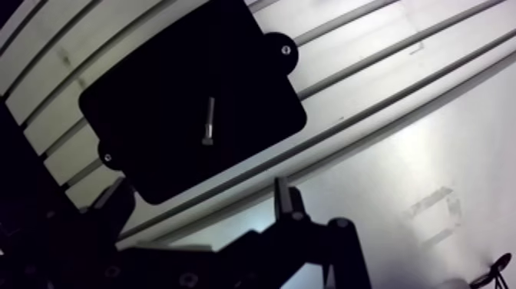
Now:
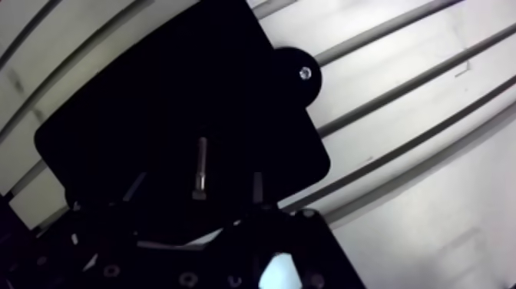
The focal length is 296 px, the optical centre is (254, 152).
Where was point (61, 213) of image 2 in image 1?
[91, 168]
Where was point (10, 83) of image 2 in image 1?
[59, 58]
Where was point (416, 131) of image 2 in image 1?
[380, 96]
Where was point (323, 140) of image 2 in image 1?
[302, 102]
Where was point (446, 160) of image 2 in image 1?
[408, 121]
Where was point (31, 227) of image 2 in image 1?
[61, 183]
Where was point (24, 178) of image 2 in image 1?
[61, 139]
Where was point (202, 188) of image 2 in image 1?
[210, 136]
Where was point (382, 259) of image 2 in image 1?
[361, 210]
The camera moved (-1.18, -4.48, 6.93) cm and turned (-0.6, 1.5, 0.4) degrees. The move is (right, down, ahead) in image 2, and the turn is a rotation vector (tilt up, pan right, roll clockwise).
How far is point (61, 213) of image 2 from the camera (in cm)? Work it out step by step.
In image 1: (91, 168)
Lens distortion: too large to triangulate
Estimated depth ~ 25.0 cm
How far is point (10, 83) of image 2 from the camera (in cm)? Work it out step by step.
In image 1: (59, 58)
Lens distortion: too large to triangulate
Estimated depth ~ 18.7 cm
